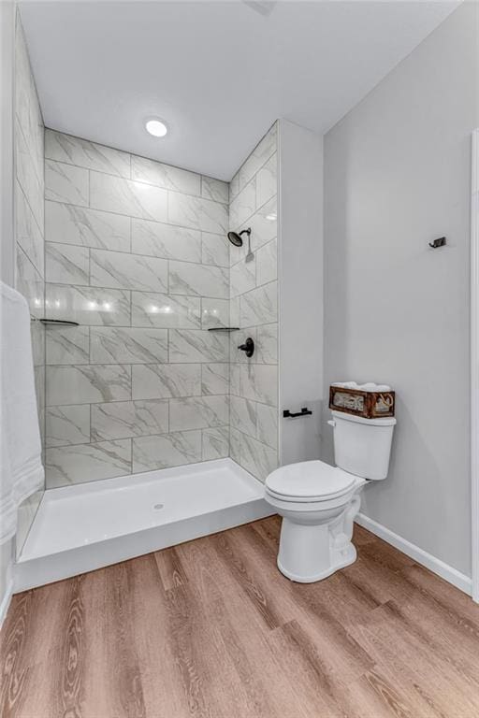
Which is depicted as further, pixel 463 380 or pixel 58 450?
pixel 58 450

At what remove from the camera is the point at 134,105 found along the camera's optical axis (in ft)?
6.33

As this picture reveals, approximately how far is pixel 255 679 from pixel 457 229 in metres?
1.90

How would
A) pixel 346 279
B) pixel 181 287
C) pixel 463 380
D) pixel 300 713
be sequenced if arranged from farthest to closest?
pixel 181 287, pixel 346 279, pixel 463 380, pixel 300 713

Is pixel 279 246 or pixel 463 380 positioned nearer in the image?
pixel 463 380

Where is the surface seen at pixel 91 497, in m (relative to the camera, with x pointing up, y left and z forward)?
(-0.98, 1.04, 2.20)

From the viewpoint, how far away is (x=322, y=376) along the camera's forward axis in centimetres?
221

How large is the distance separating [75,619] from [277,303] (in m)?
1.88

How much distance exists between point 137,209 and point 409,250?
1.93m

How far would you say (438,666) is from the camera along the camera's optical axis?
106 cm

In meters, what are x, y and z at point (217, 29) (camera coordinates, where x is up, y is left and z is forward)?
(1.58, 0.11, 1.50)

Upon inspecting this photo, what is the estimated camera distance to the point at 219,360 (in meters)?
2.73

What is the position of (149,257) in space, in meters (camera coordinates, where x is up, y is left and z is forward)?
(0.79, 0.71, 2.45)

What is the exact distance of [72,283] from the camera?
2205mm

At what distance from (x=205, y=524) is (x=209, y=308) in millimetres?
1646

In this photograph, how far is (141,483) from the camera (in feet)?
7.85

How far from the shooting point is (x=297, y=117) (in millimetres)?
2047

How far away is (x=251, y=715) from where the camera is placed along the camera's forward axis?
918 mm

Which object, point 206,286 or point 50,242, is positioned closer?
point 50,242

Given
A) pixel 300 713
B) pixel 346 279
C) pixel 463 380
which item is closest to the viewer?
pixel 300 713

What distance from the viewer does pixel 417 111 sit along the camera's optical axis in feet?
5.12

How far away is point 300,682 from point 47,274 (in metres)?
2.48

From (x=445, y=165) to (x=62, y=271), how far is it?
2.32m
